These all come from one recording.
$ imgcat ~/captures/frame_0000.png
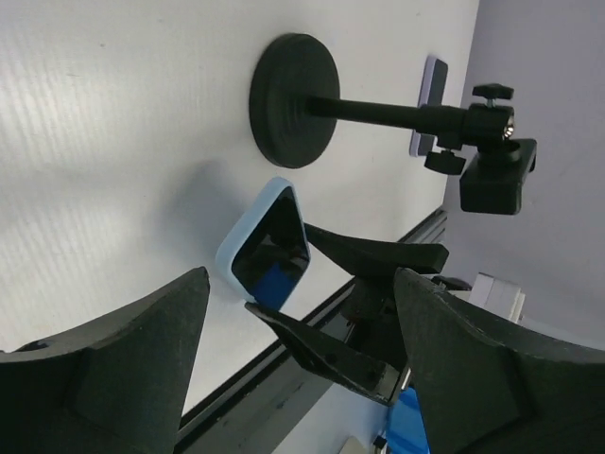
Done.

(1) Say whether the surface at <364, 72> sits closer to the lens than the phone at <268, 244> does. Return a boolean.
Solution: false
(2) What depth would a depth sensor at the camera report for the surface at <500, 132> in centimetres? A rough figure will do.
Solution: 23 centimeters
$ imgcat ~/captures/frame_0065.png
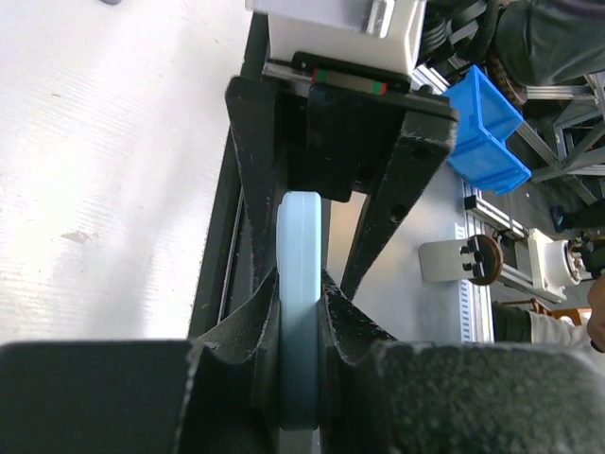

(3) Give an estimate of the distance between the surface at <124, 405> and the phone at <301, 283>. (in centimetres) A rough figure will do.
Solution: 8 centimeters
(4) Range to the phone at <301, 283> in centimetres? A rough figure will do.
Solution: 11 centimeters
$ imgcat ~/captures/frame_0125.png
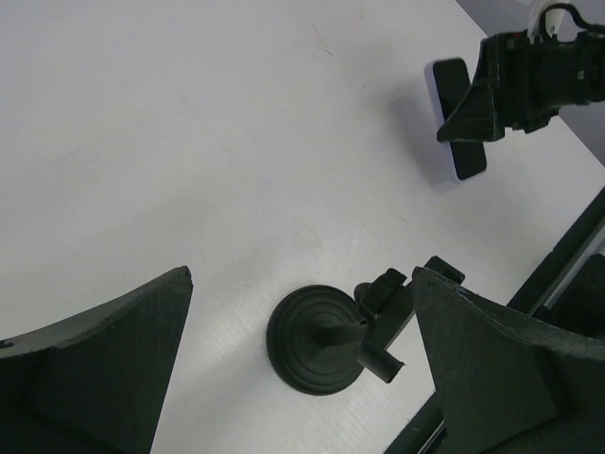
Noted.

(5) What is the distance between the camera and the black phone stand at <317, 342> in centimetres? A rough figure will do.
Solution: 38 centimeters
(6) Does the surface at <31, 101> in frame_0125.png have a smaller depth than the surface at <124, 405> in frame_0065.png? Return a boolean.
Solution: false
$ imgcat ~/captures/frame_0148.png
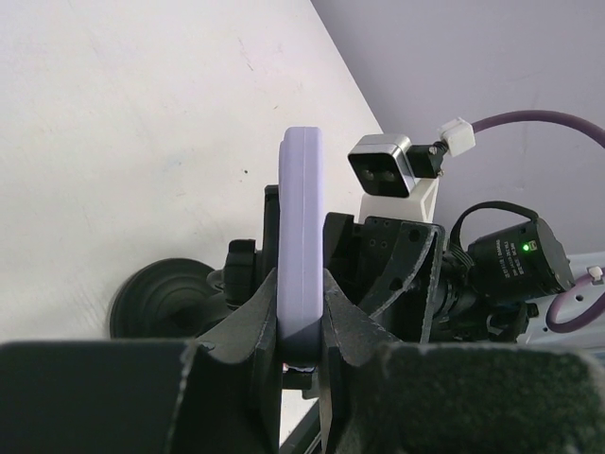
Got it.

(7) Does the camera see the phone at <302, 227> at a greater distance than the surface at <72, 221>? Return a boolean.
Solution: false
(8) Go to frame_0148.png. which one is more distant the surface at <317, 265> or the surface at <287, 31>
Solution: the surface at <287, 31>
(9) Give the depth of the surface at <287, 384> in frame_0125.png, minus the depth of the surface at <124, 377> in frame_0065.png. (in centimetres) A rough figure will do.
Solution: 34 centimeters
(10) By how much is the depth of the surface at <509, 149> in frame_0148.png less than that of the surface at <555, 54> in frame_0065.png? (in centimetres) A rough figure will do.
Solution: 110 centimeters
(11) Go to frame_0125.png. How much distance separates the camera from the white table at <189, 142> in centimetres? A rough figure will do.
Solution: 42 centimeters
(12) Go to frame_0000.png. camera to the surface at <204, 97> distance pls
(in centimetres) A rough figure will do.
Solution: 25 centimeters
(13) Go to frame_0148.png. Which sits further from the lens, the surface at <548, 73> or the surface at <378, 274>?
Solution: the surface at <548, 73>
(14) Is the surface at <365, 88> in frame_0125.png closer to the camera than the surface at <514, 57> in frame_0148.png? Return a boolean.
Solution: true
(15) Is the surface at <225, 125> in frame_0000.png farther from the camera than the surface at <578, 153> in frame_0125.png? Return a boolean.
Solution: false
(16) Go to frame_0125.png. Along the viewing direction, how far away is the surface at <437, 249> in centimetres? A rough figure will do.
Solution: 47 centimeters
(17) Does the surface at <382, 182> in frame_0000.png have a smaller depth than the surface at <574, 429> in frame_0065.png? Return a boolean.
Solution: false
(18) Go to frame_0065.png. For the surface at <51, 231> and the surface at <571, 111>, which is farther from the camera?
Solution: the surface at <571, 111>
